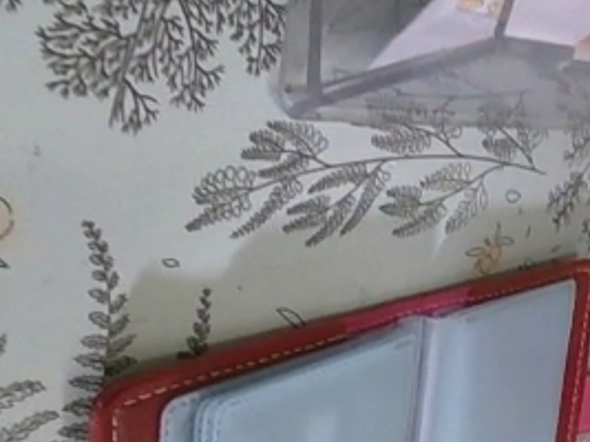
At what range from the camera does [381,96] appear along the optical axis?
0.564 ft

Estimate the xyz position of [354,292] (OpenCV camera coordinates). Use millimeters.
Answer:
(13, 16, 188)

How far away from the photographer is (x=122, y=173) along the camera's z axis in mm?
143

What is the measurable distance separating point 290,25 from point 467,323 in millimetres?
87

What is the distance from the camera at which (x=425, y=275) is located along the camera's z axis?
202 mm

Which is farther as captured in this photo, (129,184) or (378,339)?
(378,339)

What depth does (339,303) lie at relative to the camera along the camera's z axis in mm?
186

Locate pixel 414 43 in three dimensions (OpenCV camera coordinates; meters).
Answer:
(0.022, -0.032, 0.154)

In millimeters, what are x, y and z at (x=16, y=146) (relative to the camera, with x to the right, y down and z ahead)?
(-40, -11, 131)

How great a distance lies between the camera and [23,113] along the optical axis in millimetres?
130

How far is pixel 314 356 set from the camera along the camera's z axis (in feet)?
0.576

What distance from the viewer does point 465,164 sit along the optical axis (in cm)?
20.2

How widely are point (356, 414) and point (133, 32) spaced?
3.59 inches

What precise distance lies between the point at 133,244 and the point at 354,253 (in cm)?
5.4

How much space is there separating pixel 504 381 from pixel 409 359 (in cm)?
4.3

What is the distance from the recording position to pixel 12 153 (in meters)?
0.130

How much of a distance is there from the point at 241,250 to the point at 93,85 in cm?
4.4

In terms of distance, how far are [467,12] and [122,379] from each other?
8.8 cm

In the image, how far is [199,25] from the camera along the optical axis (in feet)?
0.478
